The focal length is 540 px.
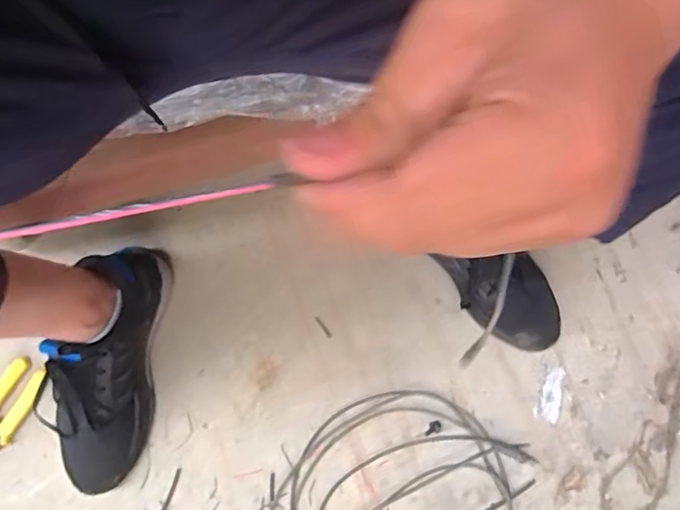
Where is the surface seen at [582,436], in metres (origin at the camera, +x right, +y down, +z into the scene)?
(0.298, 0.221, 0.647)

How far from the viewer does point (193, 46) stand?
378mm

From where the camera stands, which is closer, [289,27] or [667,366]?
[289,27]

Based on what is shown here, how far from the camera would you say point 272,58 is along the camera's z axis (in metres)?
0.41

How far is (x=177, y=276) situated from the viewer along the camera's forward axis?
0.72 meters

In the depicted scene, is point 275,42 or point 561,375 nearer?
point 275,42

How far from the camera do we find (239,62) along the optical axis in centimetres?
40.6

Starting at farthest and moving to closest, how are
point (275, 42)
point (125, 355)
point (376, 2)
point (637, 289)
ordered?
point (637, 289), point (125, 355), point (275, 42), point (376, 2)

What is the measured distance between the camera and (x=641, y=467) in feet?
2.07

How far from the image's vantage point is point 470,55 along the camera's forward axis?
0.12 m

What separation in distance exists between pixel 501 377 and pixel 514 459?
9.6 cm

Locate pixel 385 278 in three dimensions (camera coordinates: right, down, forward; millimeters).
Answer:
(62, 29, 702)

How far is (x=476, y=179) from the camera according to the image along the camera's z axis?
11.9 cm

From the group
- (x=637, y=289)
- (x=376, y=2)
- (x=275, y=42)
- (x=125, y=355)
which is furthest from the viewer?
(x=637, y=289)

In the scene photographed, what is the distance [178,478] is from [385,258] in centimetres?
36.7

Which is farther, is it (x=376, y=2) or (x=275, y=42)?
(x=275, y=42)

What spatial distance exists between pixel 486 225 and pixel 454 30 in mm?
48

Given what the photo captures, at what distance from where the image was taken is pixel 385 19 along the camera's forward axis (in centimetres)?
36.8

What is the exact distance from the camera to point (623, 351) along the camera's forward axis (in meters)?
0.67

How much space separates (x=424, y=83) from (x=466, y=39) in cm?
1.4

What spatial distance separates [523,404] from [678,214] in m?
0.34

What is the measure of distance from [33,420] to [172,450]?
17.8 centimetres

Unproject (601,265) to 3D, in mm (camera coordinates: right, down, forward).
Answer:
(350, 12, 696)
